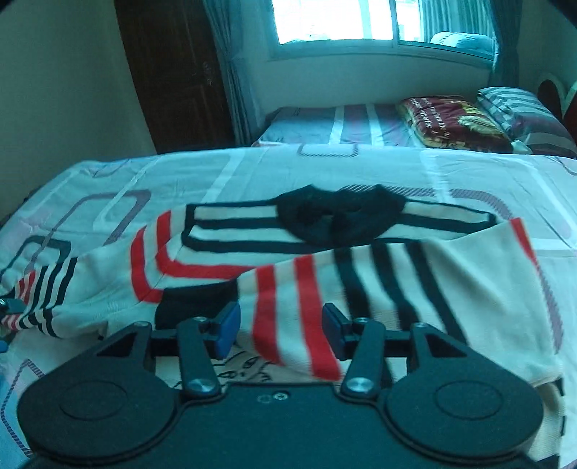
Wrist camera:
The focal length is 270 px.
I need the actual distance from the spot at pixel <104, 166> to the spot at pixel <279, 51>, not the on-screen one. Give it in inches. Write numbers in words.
Fifty-eight inches
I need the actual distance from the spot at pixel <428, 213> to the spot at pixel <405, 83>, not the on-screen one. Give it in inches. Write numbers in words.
Sixty-seven inches
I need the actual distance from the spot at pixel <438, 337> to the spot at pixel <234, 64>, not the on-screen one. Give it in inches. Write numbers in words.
Seventy-five inches
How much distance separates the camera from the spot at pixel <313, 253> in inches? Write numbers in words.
Eleven inches
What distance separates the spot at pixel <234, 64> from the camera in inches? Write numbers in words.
Fifty-eight inches
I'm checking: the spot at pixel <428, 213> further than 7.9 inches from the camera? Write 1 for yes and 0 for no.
1
